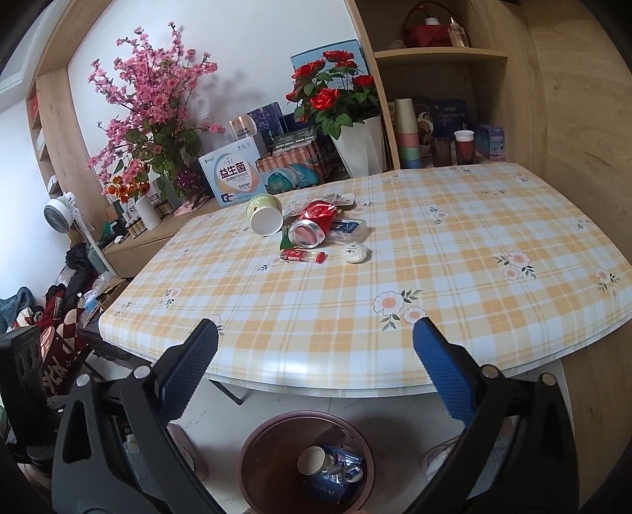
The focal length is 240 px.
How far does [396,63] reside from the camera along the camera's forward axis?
0.60 metres

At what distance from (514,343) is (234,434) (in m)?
0.82

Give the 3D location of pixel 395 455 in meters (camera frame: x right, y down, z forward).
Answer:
(0.210, 0.541, 0.458)

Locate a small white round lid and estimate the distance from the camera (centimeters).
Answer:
(354, 252), 37.5 centimeters

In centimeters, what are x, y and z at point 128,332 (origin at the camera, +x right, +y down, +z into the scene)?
(-41.0, 17.2, 39.1)

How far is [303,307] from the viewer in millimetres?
328

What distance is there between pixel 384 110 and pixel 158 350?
29.81 inches

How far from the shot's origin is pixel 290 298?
351mm

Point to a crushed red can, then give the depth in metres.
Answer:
[312,225], 0.407 metres

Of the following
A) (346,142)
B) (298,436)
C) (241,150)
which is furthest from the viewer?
(241,150)

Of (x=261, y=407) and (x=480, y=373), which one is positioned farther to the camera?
(x=261, y=407)

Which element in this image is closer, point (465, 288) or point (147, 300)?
point (465, 288)

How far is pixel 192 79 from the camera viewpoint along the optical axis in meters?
0.77

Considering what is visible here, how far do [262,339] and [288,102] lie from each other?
39.12 inches

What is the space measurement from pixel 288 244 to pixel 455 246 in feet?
0.98

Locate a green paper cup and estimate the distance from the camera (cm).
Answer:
(265, 216), 50.7 cm

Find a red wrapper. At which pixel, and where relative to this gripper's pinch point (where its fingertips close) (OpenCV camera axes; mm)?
(304, 256), offset (-22, -32, 290)

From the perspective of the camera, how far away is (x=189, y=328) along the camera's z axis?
0.35 metres

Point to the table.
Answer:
(435, 316)

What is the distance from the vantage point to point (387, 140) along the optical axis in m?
0.66

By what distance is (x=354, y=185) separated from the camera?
0.65m

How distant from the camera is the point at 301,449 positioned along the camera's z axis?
0.47 m
